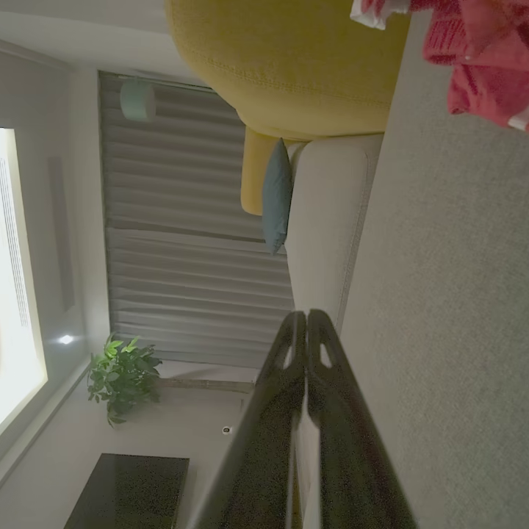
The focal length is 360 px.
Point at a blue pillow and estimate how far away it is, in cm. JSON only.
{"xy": [278, 177], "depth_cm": 176.5}
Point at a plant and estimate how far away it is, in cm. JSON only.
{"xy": [124, 375], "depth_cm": 353.6}
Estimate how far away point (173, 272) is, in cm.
401.3
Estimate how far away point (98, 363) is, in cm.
352.4
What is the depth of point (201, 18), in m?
0.464
